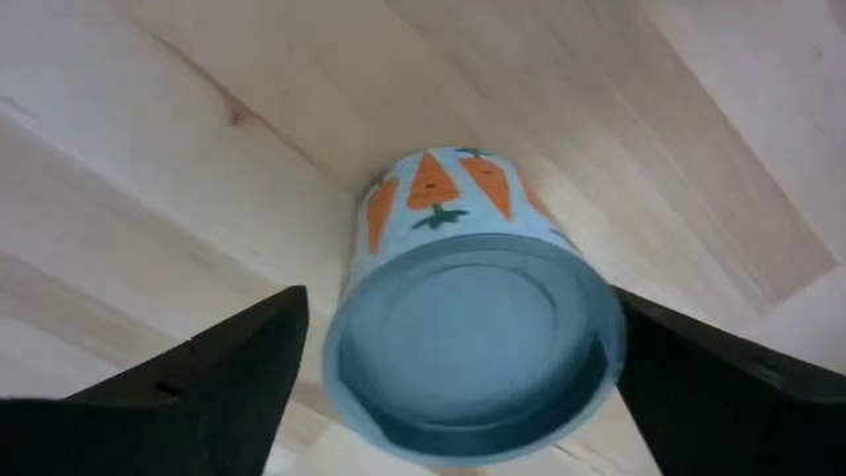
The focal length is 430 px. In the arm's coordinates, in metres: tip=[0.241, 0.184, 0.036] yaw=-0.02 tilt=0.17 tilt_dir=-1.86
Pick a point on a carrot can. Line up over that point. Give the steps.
Carrot can: pixel (472, 317)
Spot straight below the gripper: (462, 309)
Offset right in the picture ≈ 0.002 m
Offset up in the picture ≈ 0.006 m
Picture right, in the arm's axes = (cos(yaw), sin(yaw)) = (cos(-0.02), sin(-0.02)) = (1.000, -0.020)
Picture up, in the arm's axes = (-sin(yaw), cos(yaw)) = (0.020, 1.000)
Move = offset right × picture right + offset up × picture up = 0.002 × (1.000, -0.020) + 0.006 × (0.020, 1.000) = (0.002, 0.006) m
Target = tip + move = (0.241, 0.184) + (0.002, 0.006) = (0.243, 0.190) m
Distance to move = √(0.002² + 0.006²) = 0.006 m
Lined up to begin with (within 0.02 m)? 0.006 < 0.02, so yes
